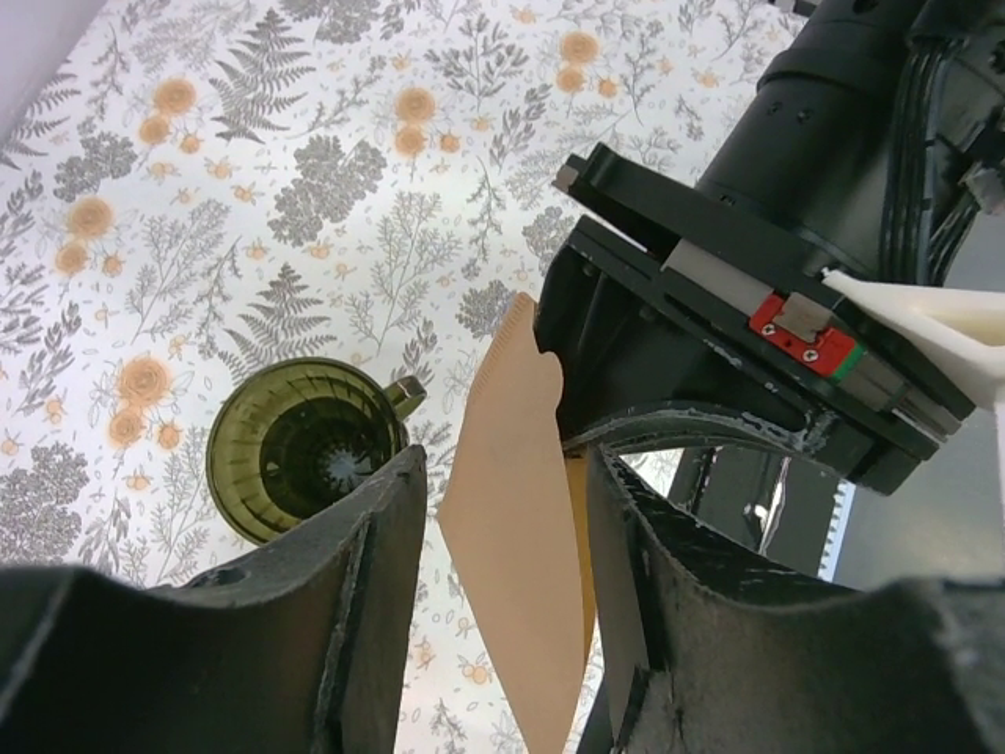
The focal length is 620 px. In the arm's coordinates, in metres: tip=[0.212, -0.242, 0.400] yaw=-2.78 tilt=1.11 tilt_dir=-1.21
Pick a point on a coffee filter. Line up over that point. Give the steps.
Coffee filter: at (511, 552)
Where the gripper would land: (508, 514)
Error right in the picture ≈ 0.001 m
Error up in the picture ≈ -0.023 m
Picture right, in the arm's axes = (cos(yaw), sin(yaw)) = (cos(-2.78), sin(-2.78)) = (-0.935, -0.354)
Picture up, in the arm's axes = (-sin(yaw), cos(yaw)) = (0.354, -0.935)
Move = error right · picture right + error up · picture up = 0.001 · (-0.935, -0.354) + (-0.023) · (0.354, -0.935) = (-0.009, 0.021) m
Target = tip + move = (0.212, -0.242) + (-0.009, 0.021) = (0.203, -0.221) m
Distance to move = √((-0.009)² + 0.021²) = 0.023 m
Already lined up (within 0.02 m)? 0.023 ≥ 0.02, so no
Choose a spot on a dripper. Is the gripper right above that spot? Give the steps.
Dripper: at (306, 456)
Where the gripper would land: (508, 514)
Error right in the picture ≈ -0.128 m
Error up in the picture ≈ 0.031 m
Picture right, in the arm's axes = (cos(yaw), sin(yaw)) = (cos(-2.78), sin(-2.78)) = (-0.935, -0.354)
Picture up, in the arm's axes = (-sin(yaw), cos(yaw)) = (0.354, -0.935)
Move = error right · picture right + error up · picture up = -0.128 · (-0.935, -0.354) + 0.031 · (0.354, -0.935) = (0.131, 0.016) m
Target = tip + move = (0.212, -0.242) + (0.131, 0.016) = (0.343, -0.226) m
Distance to move = √(0.131² + 0.016²) = 0.132 m
Lined up (within 0.02 m)? 0.132 ≥ 0.02, so no
